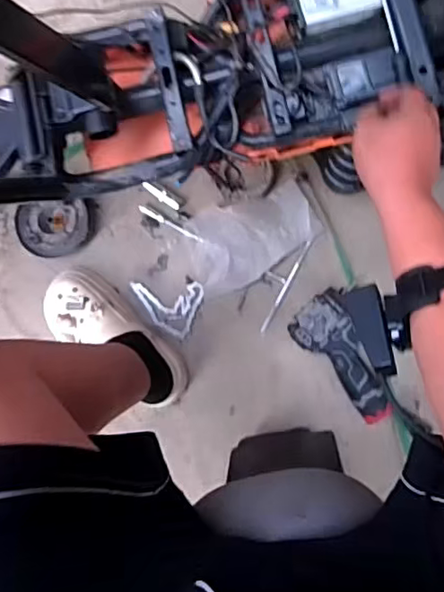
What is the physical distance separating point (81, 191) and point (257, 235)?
1.140 feet

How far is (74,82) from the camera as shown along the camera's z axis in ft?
2.010

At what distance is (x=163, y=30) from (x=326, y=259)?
479mm

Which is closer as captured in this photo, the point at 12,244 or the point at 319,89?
the point at 319,89

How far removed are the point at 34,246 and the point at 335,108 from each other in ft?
1.996

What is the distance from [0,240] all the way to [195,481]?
1.842 feet

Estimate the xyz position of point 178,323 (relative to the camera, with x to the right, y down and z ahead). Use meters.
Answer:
(-0.073, 0.036, 1.030)

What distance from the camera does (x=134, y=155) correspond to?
82.2 cm

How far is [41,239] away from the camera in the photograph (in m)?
1.035

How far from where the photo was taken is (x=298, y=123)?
27.31 inches

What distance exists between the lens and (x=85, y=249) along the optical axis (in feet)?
3.413

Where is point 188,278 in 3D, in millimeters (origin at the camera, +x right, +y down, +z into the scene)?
(-57, -41, 1023)

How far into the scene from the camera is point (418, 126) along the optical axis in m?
0.500

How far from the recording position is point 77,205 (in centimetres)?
102.0

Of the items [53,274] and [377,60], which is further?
[53,274]

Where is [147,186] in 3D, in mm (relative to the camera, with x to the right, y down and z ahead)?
(-133, -207, 1021)

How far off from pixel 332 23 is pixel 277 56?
0.265 ft

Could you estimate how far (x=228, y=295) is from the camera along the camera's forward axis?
101.3 centimetres

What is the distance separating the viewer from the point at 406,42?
2.103ft

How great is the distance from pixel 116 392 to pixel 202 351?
0.963 feet
